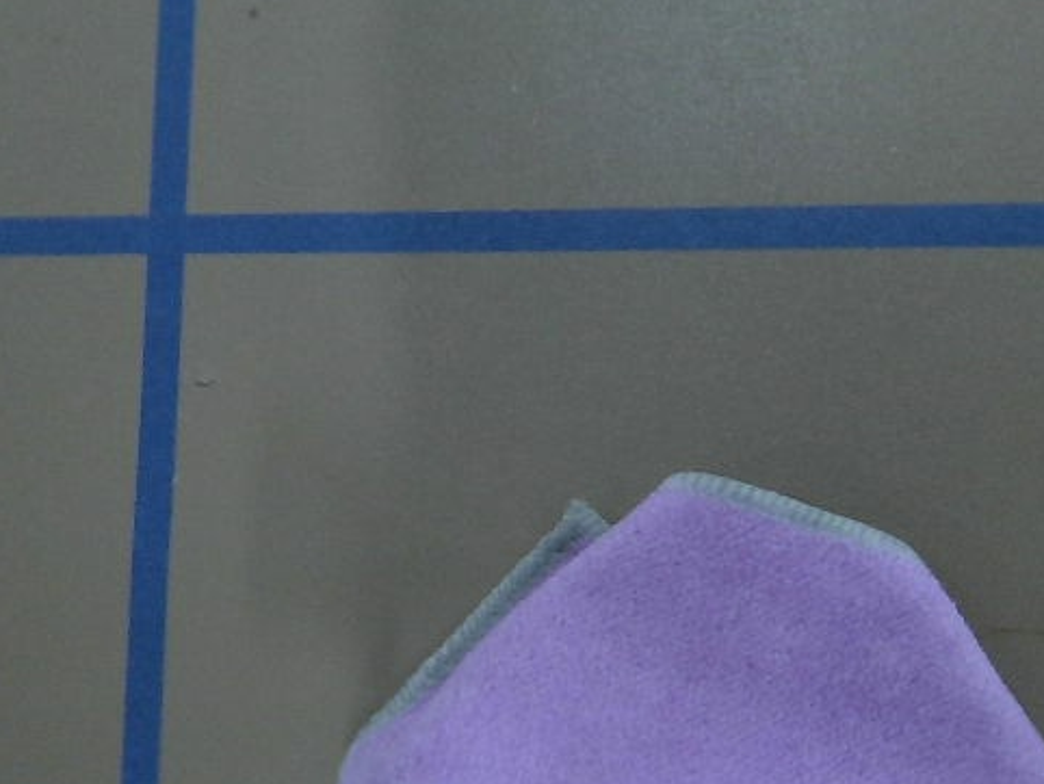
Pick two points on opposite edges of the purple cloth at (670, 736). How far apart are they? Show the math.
Actual size ≈ 14.6 cm
Endpoints: (360, 736), (1036, 736)
Size in the image = 1036 − 360 = 676 px
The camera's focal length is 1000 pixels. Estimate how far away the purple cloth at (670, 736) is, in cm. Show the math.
Depth = focal length × actual size ÷ size in the image = 1000 × 14.6 ÷ 676 = 21.6 cm
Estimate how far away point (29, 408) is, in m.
0.26
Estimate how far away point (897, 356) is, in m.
0.23
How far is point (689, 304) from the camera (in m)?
0.24
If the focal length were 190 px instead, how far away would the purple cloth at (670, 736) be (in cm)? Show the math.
Depth = focal length × actual size ÷ size in the image = 190 × 14.6 ÷ 676 = 4.1 cm
